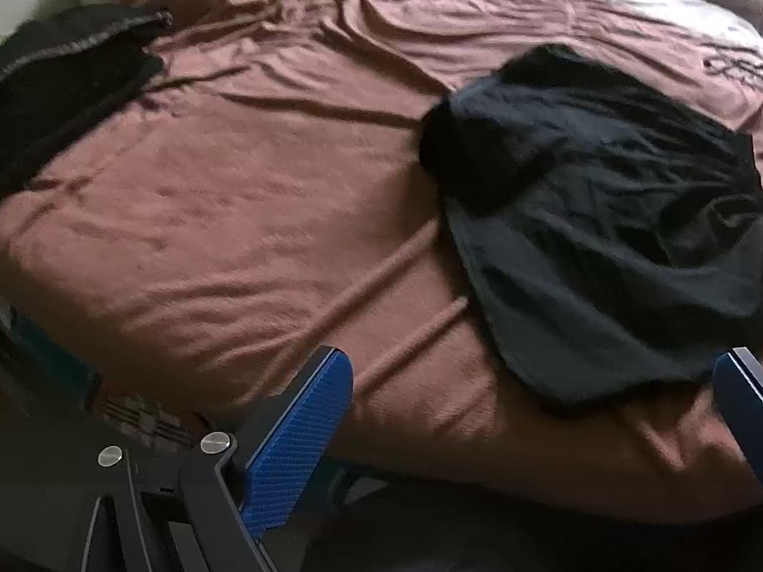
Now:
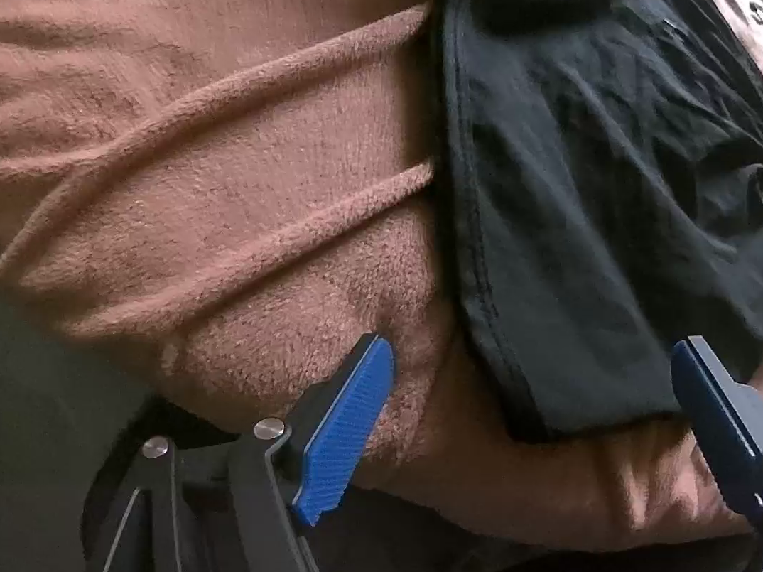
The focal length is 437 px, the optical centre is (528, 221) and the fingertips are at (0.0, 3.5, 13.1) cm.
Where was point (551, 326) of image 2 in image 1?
[558, 354]
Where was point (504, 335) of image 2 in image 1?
[527, 364]
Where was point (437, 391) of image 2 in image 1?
[500, 398]
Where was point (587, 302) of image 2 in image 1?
[582, 337]
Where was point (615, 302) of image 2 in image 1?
[604, 332]
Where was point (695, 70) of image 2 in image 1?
[637, 163]
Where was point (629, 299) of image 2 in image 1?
[616, 328]
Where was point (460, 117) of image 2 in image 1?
[472, 268]
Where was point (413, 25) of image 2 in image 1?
[433, 232]
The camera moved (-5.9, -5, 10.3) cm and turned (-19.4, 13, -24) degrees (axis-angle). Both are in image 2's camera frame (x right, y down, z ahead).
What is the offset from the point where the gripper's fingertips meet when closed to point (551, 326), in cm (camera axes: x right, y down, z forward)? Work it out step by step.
In image 1: (558, 354)
Lens distortion: small
Without the rotation = (558, 354) rotated by (19.4, -13, 24) degrees = (436, 187)
Parallax in y = 187 - 326 = -139 px
Pixels from centre = 187 - 221 = -34 px
Depth = (focal length × move down - pixels from centre × move ahead) / parallax = (437 × (-5) - (-34) × 10.3) / (-139) = (-2185 - (-350.2)) / (-139) = -1834.8 / (-139) = 13.2 cm
Right of the camera = (x - centre x) × depth / focal length = (551 - 528) × 13.2 / 437 = 0.7 cm
Down from the camera = (y - centre y) × depth / focal length = (326 - 221) × 13.2 / 437 = 3.2 cm
Offset = (right, down, depth) - fingertips = (0.7, 3.2, 13.2) - (0.0, 3.5, 13.1) = (0.7, -0.3, 0.1) cm
Would the fingertips close on that exact spot? yes
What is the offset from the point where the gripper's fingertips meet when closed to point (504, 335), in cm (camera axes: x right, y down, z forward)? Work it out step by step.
In image 1: (527, 364)
Lens distortion: small
Without the rotation = (527, 364) rotated by (19.4, -13, 24) degrees = (403, 184)
Parallax in y = 184 - 335 = -151 px
Pixels from centre = 184 - 221 = -37 px
Depth = (focal length × move down - pixels from centre × move ahead) / parallax = (437 × (-5) - (-37) × 10.3) / (-151) = (-2185 - (-381.1)) / (-151) = -1803.9 / (-151) = 11.9 cm
Right of the camera = (x - centre x) × depth / focal length = (504 - 528) × 11.9 / 437 = -0.7 cm
Down from the camera = (y - centre y) × depth / focal length = (335 - 221) × 11.9 / 437 = 3.1 cm
Offset = (right, down, depth) - fingertips = (-0.7, 3.1, 11.9) - (0.0, 3.5, 13.1) = (-0.7, -0.4, -1.2) cm
Would the fingertips close on that exact spot? yes
